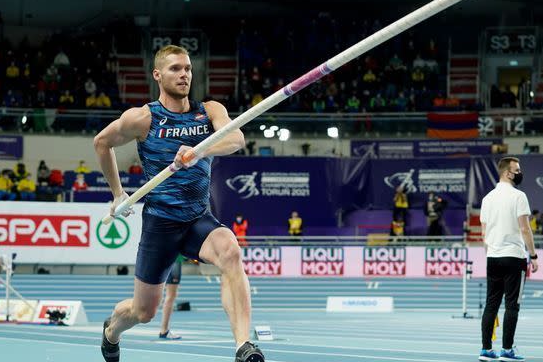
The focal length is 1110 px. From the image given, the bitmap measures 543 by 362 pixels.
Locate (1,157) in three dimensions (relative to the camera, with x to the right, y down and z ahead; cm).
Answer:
(-701, -61, 2867)

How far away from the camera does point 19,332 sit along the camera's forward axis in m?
14.9

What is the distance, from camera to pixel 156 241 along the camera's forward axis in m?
6.54

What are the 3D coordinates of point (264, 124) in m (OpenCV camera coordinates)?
(-0.19, -1.52, 29.73)

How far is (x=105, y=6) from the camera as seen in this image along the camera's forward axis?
36188mm

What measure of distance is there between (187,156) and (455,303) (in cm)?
1697

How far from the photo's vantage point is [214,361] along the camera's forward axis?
384 inches

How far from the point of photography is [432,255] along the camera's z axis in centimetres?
2548

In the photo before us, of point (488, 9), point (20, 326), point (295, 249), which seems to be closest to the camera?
point (20, 326)

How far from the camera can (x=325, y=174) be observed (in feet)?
95.2

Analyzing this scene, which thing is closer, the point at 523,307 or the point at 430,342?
the point at 430,342

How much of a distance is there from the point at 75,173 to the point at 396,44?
477 inches

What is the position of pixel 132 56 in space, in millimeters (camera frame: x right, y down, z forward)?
(-4374, -3917, 34815)

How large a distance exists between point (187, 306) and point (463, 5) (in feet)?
65.6

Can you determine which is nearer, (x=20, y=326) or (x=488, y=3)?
(x=20, y=326)

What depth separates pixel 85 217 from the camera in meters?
24.5

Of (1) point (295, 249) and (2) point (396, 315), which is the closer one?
(2) point (396, 315)

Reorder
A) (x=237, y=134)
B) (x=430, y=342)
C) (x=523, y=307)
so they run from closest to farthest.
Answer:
(x=237, y=134)
(x=430, y=342)
(x=523, y=307)

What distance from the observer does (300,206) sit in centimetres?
2907

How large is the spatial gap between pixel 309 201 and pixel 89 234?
6.85 m

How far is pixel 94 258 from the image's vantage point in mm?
24394

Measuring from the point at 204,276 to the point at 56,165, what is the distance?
19.2ft

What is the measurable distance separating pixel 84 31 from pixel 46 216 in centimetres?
1249
